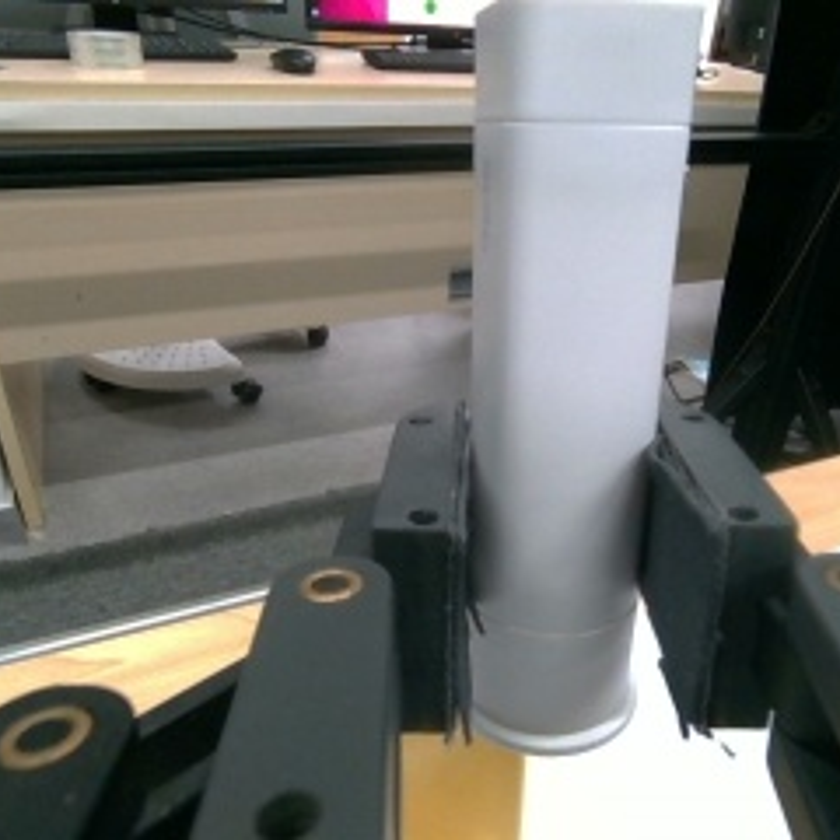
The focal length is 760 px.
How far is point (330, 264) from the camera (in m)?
1.33
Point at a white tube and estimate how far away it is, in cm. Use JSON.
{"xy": [582, 61], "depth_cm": 7.5}
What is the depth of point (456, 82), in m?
1.28
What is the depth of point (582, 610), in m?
0.10
